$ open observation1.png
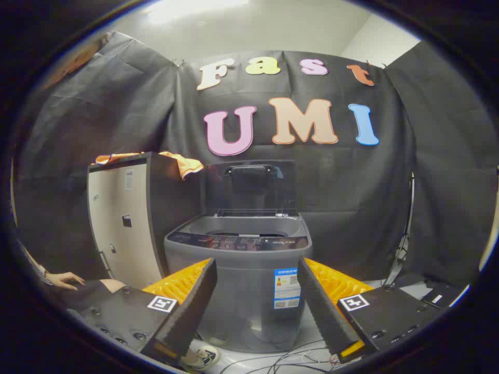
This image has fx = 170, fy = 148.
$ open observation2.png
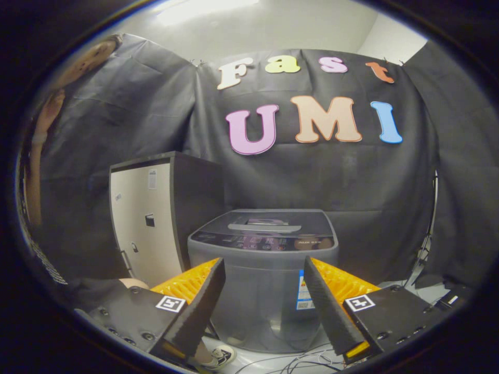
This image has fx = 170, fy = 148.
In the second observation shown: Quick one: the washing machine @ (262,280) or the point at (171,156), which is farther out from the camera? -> Between the point at (171,156) and the washing machine @ (262,280), the greater distance from the camera belongs to the point at (171,156).
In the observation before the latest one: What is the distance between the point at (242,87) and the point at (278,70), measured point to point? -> The actual distance between the point at (242,87) and the point at (278,70) is close to 263mm.
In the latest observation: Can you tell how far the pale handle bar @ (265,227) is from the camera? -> The pale handle bar @ (265,227) is at a depth of 469mm.
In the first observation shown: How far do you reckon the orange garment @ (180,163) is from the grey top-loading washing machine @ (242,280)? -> A straight line from the orange garment @ (180,163) to the grey top-loading washing machine @ (242,280) would be 432mm long.
